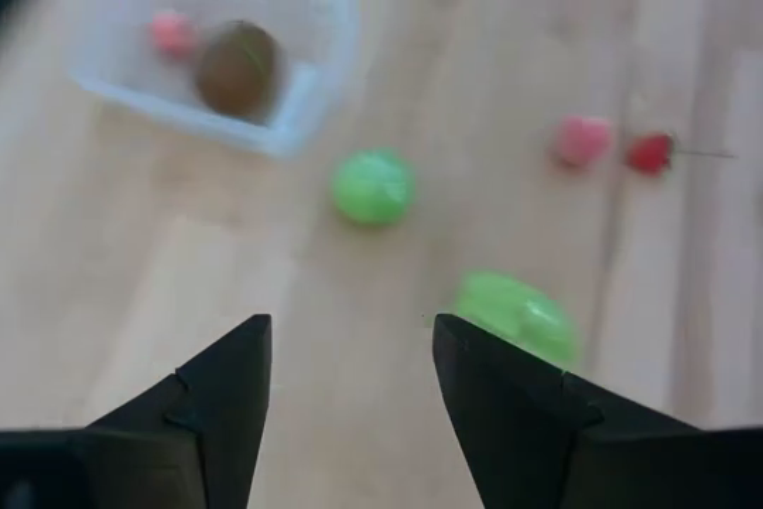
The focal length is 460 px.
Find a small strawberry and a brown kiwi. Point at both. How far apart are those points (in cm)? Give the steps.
Small strawberry: at (652, 149), depth ≈ 30.4 cm
Brown kiwi: at (236, 71), depth ≈ 29.9 cm
Gap across the image ≈ 28.2 cm
Depth gap = 30.4 − 29.9 = 0.5 cm
Total distance = √(gap across the image² + depth gap²) = √(28.2² + 0.5²) = 28.2 cm
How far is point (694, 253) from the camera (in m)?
0.296
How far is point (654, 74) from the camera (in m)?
0.342
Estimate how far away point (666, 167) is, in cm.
31.7
